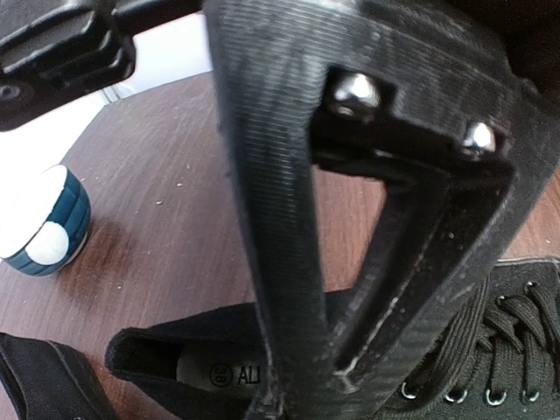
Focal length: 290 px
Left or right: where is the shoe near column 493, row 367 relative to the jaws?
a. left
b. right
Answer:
b
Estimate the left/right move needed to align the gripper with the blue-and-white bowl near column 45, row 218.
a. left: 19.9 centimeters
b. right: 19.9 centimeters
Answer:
a
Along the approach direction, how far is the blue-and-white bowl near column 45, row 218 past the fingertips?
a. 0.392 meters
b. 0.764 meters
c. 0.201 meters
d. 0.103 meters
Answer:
d
